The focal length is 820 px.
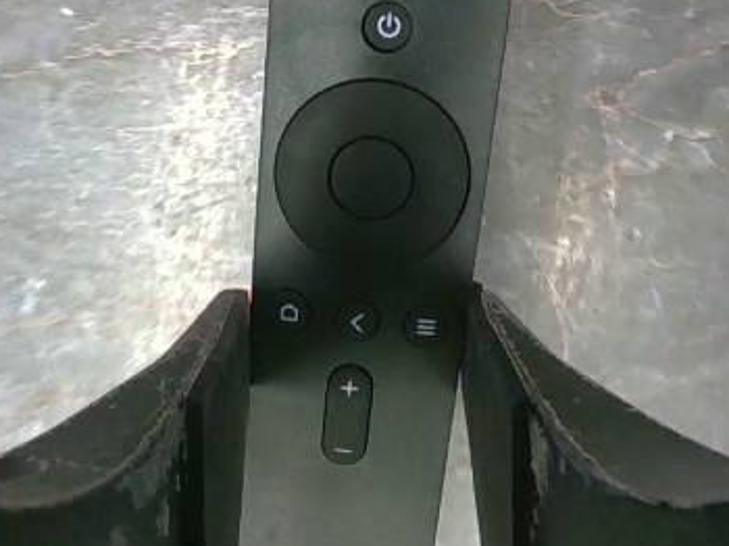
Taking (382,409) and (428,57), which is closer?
(428,57)

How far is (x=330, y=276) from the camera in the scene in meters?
0.14

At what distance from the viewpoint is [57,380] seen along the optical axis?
0.22 metres

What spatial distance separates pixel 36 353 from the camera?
0.716ft

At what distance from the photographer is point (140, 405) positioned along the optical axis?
0.311ft

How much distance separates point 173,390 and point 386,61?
0.06 metres

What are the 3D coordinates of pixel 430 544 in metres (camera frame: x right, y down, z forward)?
(0.012, 0.051, 0.159)

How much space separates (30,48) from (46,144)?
0.02m

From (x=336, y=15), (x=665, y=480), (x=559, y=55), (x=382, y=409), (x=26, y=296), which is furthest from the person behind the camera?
(x=26, y=296)

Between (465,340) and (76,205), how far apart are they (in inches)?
5.07

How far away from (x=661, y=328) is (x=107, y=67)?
151 mm

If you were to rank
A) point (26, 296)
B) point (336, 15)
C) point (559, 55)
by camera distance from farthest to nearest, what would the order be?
point (26, 296)
point (559, 55)
point (336, 15)

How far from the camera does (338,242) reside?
13.7 cm

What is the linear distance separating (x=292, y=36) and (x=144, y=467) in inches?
2.99

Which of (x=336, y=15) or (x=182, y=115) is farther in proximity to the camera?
(x=182, y=115)

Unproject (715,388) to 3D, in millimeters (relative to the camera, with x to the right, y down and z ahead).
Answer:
(87, 28, 203)

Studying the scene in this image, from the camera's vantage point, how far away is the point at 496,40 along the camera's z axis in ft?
0.41

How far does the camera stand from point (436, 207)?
134 mm

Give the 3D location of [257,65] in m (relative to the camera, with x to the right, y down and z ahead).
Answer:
(-0.026, -0.050, 0.194)

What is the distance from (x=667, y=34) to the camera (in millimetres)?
183

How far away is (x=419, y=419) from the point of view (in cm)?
14.8

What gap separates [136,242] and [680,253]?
135 mm

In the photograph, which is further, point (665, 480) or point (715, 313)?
point (715, 313)
